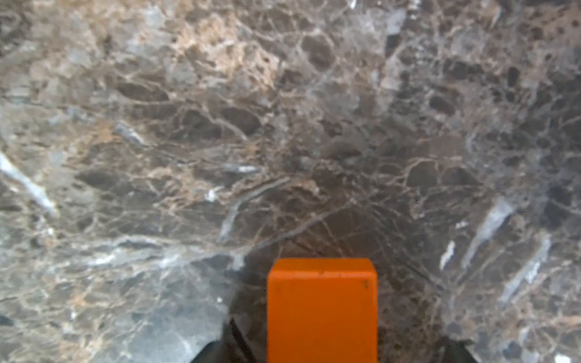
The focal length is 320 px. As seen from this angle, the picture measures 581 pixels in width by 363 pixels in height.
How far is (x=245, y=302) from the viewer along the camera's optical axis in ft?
0.330

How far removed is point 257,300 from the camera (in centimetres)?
10.0

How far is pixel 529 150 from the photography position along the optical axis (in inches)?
3.53

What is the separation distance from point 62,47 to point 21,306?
73 millimetres

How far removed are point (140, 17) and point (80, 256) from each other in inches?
2.68

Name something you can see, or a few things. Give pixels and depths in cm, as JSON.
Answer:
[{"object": "short orange block", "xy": [321, 351], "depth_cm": 8.4}]

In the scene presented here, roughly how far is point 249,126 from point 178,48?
0.029 metres

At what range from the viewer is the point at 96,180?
0.103 meters

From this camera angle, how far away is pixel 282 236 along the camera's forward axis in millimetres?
99

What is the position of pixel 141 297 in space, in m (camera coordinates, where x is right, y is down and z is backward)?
(-0.044, 0.032, -0.104)

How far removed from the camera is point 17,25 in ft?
0.339

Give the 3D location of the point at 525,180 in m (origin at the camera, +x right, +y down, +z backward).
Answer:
(0.072, 0.000, -0.090)

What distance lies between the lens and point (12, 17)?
10.3 centimetres

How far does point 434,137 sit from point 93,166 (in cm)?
10.2

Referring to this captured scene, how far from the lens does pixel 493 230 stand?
3.62 inches
